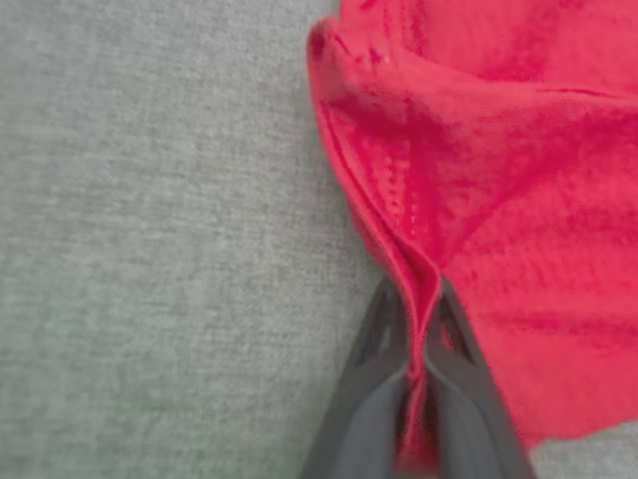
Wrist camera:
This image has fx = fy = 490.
Input: Estimate the distance between the camera and the spot at (x=541, y=210). I need it in m. A rough figure will do.
Output: 0.10 m
Input: How far apart are the spot at (x=33, y=237) and the spot at (x=541, y=210) in real space, point to point? I need it in m. A rough figure will do.
Output: 0.10 m
Input: Depth estimate for the spot at (x=197, y=446), please. I need it in m. A rough figure will do.
Output: 0.09 m
Input: What's the z-distance of the spot at (x=459, y=203) from the camera? I need it in m. A rough figure will do.
Output: 0.10 m
Input: Is the spot at (x=33, y=237) nearer than 0.2 m to the camera or not?
Output: yes
